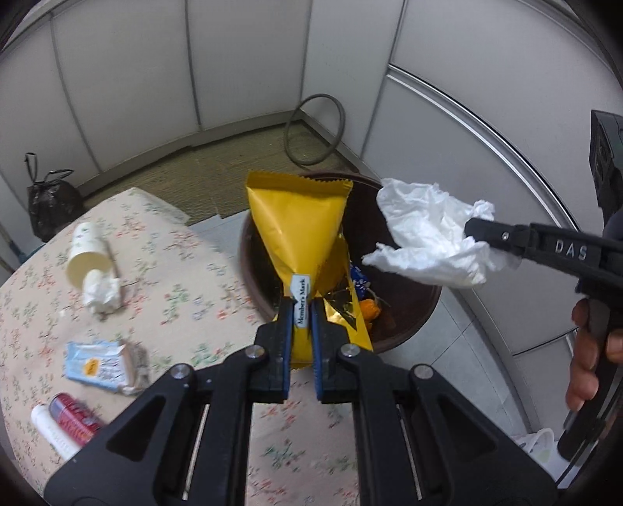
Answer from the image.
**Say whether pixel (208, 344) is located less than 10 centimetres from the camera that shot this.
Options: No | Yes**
No

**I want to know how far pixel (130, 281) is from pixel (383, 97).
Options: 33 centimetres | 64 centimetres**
64 centimetres

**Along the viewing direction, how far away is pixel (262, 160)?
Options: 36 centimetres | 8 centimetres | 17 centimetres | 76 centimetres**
76 centimetres

